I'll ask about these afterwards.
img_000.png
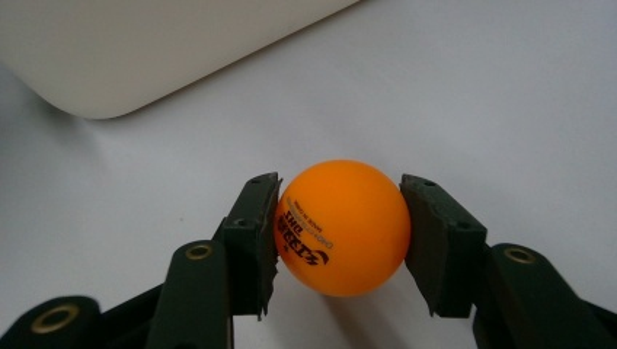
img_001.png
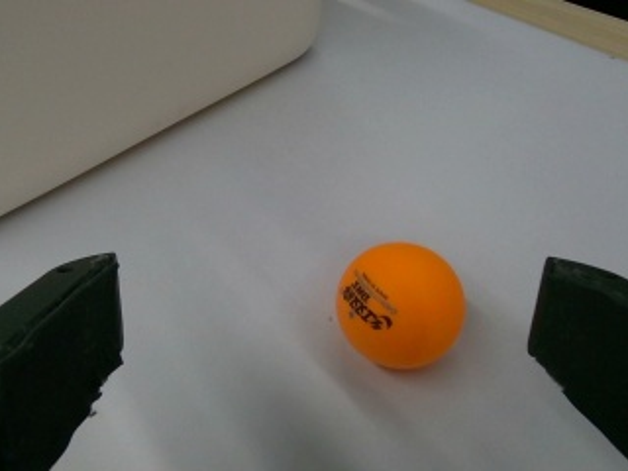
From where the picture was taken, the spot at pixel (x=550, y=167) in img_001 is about 21cm away.
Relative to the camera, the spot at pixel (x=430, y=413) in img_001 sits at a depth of 14cm.
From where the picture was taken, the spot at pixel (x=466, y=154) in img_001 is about 21cm away.
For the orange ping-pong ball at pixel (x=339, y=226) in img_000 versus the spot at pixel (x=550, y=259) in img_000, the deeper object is the spot at pixel (x=550, y=259) in img_000.
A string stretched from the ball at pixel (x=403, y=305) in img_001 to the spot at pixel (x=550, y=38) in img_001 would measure 24cm.
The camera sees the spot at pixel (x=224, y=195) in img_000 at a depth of 15cm.
